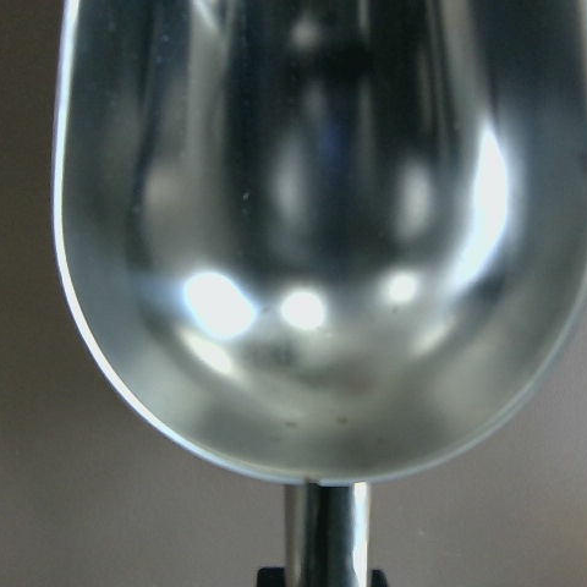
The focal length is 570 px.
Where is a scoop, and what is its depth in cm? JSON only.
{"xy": [328, 204], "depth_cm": 13.3}
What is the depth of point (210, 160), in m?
0.13
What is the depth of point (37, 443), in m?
0.17
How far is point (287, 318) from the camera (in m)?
0.13
